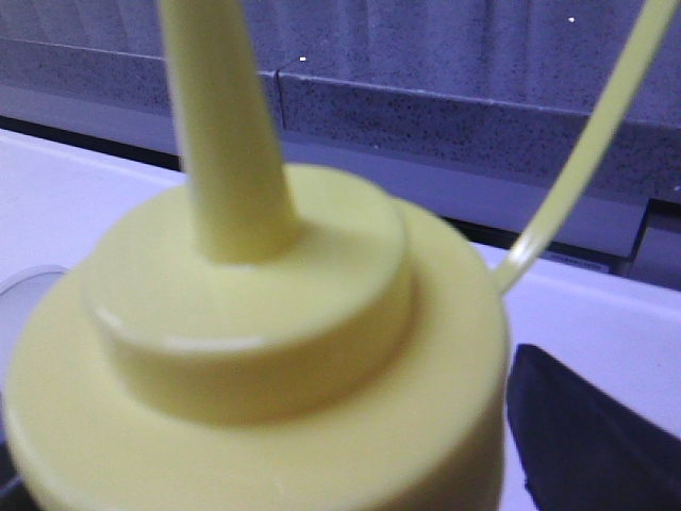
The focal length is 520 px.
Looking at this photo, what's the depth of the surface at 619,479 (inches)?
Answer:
roughly 3.0 inches
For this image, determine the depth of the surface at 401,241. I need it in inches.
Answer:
roughly 2.5 inches
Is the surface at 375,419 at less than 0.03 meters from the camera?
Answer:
no
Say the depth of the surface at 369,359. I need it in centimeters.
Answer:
roughly 5.7 centimeters
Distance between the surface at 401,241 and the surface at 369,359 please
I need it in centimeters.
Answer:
roughly 1.5 centimeters
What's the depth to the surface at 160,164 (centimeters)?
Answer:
roughly 46.4 centimeters
